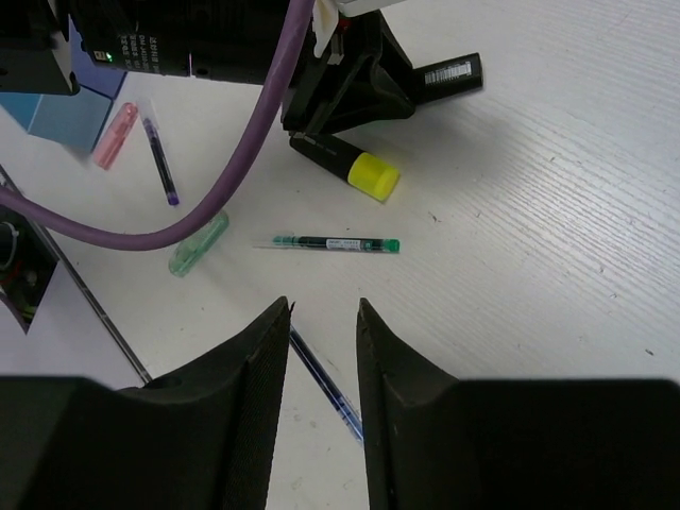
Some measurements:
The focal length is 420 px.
Does the yellow-ended highlighter seen at (357, 167) stretch wider than 0.06 m?
Options: No | Yes
Answer: No
